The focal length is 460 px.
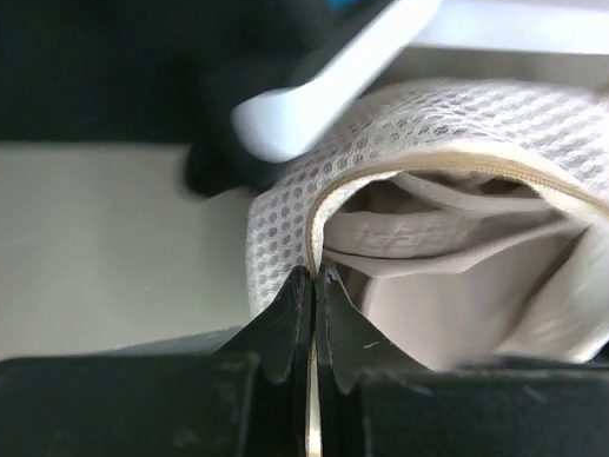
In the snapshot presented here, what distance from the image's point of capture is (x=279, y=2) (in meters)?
0.067

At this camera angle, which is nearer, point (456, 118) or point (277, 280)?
point (456, 118)

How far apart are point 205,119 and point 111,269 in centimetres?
15.3

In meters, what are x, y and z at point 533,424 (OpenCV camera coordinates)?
(0.016, 0.013, 0.031)

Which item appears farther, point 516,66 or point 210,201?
point 516,66

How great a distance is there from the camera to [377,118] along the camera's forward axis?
0.147 meters

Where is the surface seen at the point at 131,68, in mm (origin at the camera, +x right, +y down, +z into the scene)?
(-27, -25, 70)

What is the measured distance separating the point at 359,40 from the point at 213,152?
0.035 meters

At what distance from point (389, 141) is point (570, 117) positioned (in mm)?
58

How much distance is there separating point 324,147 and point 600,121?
0.282 feet

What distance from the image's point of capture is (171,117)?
0.082 m

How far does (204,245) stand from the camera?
0.232 m

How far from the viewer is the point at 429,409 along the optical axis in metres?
0.032

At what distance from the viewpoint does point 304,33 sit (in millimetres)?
72

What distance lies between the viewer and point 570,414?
0.031m

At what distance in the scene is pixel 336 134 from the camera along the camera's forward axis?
5.94 inches

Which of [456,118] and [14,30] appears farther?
[456,118]
